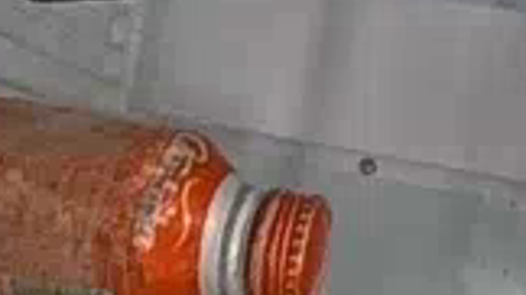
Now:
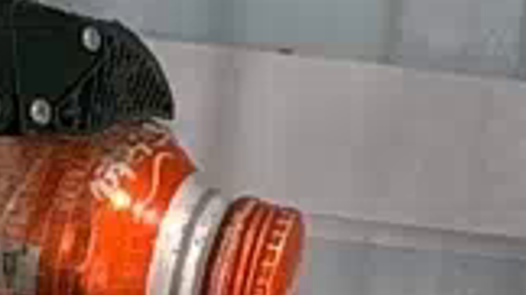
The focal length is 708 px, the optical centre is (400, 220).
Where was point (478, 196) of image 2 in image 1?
out of view
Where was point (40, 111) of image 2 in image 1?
moved
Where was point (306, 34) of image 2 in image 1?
out of view
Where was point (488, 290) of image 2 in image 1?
out of view
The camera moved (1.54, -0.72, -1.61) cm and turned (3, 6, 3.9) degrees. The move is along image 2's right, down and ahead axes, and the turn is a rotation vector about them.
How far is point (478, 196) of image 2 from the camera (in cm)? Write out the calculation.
Same point in image 1: out of view, so can't triangulate
Estimated depth ≈ 37.2 cm
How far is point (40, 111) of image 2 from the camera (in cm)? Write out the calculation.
Same point in image 1: it moved, so can't triangulate
Estimated depth ≈ 13.9 cm
